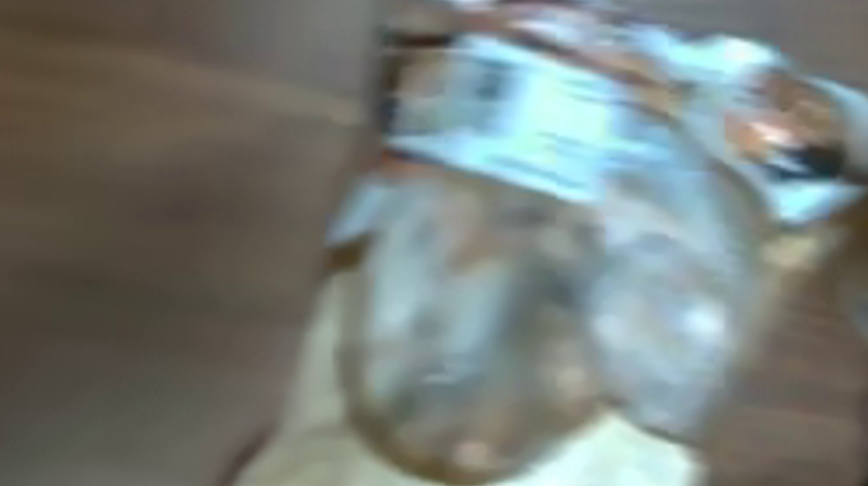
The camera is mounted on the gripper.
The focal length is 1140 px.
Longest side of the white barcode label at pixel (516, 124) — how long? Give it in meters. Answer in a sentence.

It's 0.056m long.

